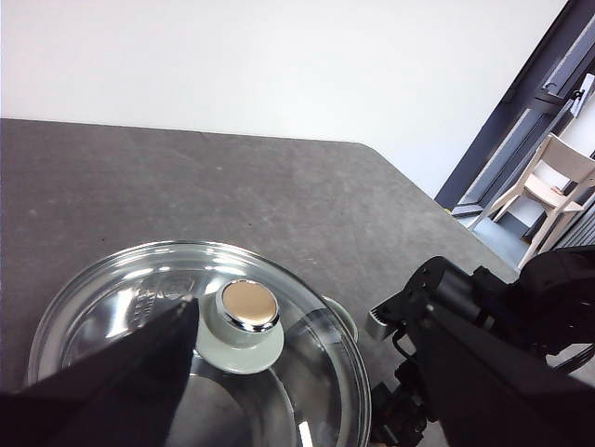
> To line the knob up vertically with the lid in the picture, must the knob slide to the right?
No.
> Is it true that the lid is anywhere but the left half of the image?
No.
